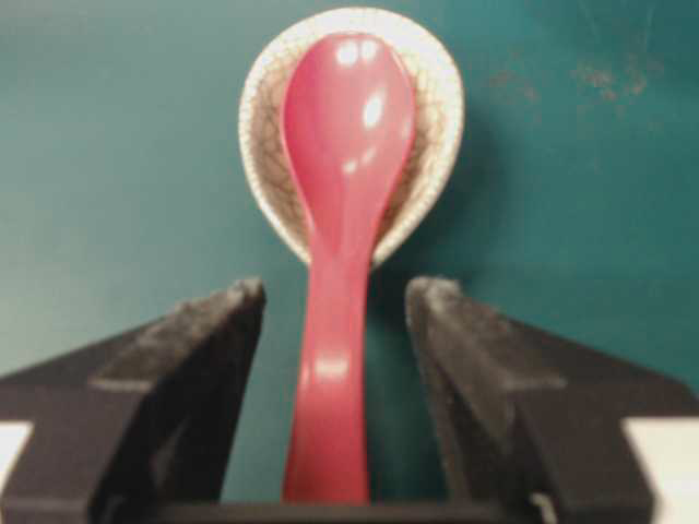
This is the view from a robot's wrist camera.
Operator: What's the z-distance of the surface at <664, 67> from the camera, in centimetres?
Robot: 23.9 cm.
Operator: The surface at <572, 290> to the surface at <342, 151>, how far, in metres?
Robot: It's about 0.076 m.
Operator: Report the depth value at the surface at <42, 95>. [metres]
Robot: 0.248 m, roughly.
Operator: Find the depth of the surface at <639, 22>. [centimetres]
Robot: Roughly 25.0 cm.
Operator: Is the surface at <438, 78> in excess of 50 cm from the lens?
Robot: No.
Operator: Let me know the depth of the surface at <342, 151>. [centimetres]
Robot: Estimated at 19.8 cm.
